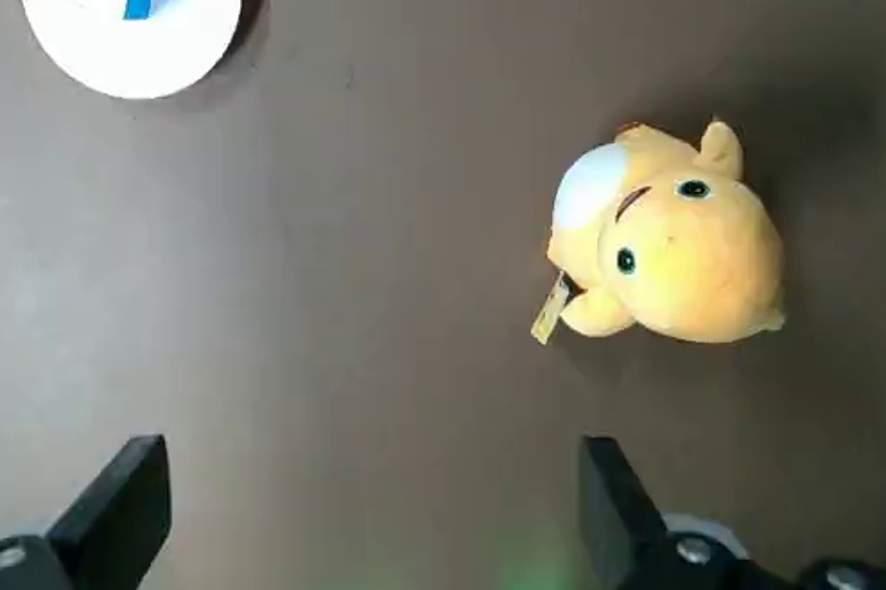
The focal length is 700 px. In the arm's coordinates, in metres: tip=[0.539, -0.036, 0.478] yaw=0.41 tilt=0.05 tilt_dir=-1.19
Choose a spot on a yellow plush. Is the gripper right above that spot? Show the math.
Yellow plush: pixel (669, 246)
Spot straight below the gripper: (411, 169)
Gap right in the image ≈ 0.156 m
Gap up in the image ≈ -0.019 m
Image right, in the arm's axes = (cos(yaw), sin(yaw)) = (cos(0.41), sin(0.41)) = (0.917, 0.399)
Image up, in the arm's axes = (-sin(yaw), cos(yaw)) = (-0.399, 0.917)
Move = gap right × image right + gap up × image up = 0.156 × (0.917, 0.399) + (-0.019) × (-0.399, 0.917) = (0.151, 0.045) m
New position = tip + move = (0.539, -0.036) + (0.151, 0.045) = (0.690, 0.009) m
Distance to move = √(0.151² + 0.045²) = 0.158 m
Lined up (within 0.02 m)? 0.158 ≥ 0.02, so no
